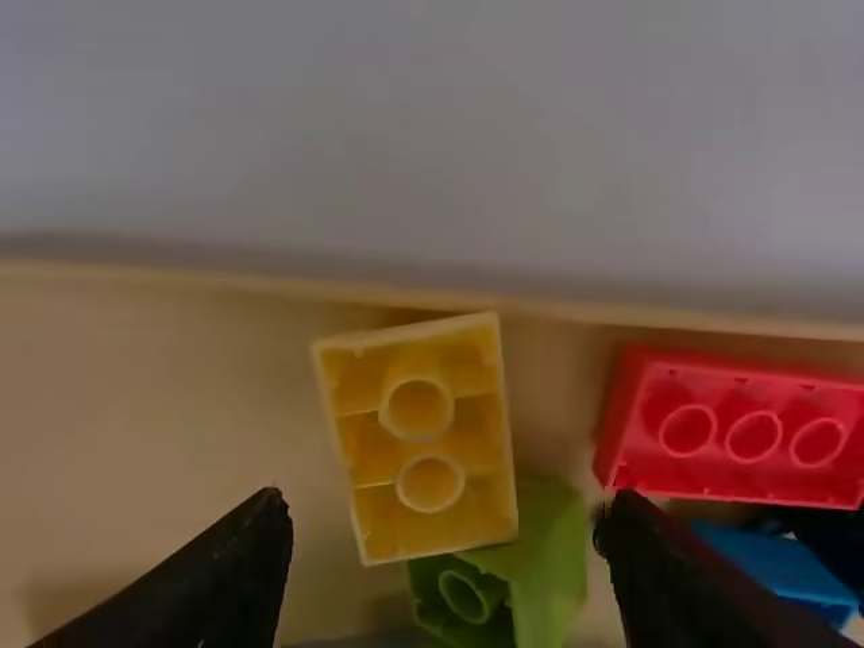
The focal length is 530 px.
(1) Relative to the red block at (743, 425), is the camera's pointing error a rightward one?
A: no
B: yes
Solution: A
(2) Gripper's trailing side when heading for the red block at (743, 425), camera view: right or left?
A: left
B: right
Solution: A
